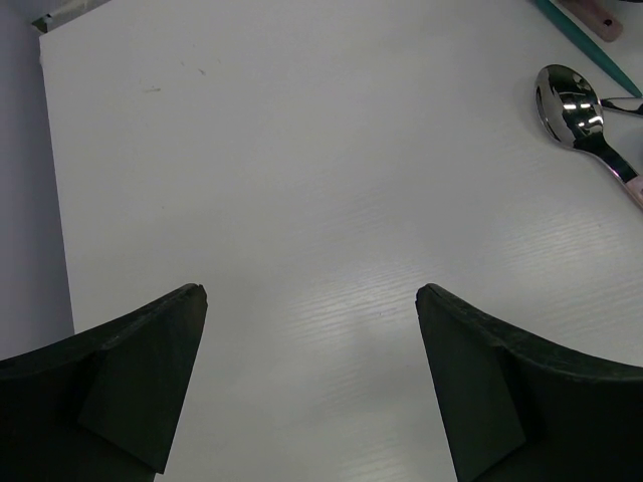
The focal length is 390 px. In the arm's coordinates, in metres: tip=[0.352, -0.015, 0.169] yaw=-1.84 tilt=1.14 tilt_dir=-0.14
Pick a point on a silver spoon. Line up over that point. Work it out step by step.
Silver spoon: at (573, 105)
Going straight down, the gripper lands at: (372, 314)
Error right in the image ≈ 0.146 m
Error up in the image ≈ 0.134 m
Image right, in the arm's axes = (cos(yaw), sin(yaw)) = (cos(-1.84), sin(-1.84)) = (-0.266, -0.964)
Image up, in the arm's axes = (-sin(yaw), cos(yaw)) = (0.964, -0.266)
Move = error right × image right + error up × image up = 0.146 × (-0.266, -0.964) + 0.134 × (0.964, -0.266) = (0.090, -0.176) m
Target = tip + move = (0.352, -0.015) + (0.090, -0.176) = (0.442, -0.191) m
Distance to move = √(0.090² + (-0.176)²) = 0.198 m
Already lined up (within 0.02 m)? 0.198 ≥ 0.02, so no
